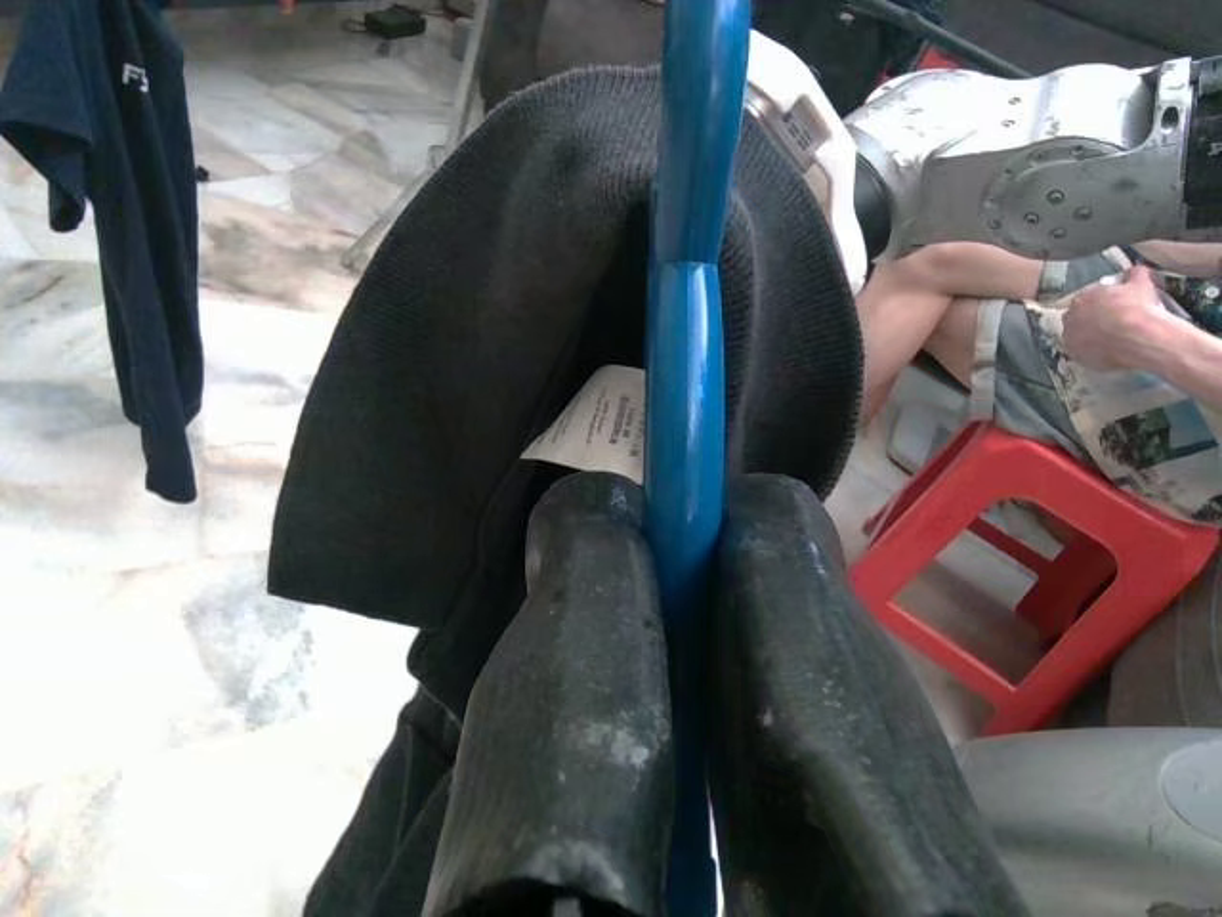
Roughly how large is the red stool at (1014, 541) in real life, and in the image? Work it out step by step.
Physical size: about 39.4 cm
Edges: (935, 459), (1119, 650)
Apparent size = sqrt((1119 - 935)^2 + (650 - 459)^2) = 265 px
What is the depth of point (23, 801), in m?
0.752
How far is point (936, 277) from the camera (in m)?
0.947
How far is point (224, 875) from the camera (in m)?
0.756
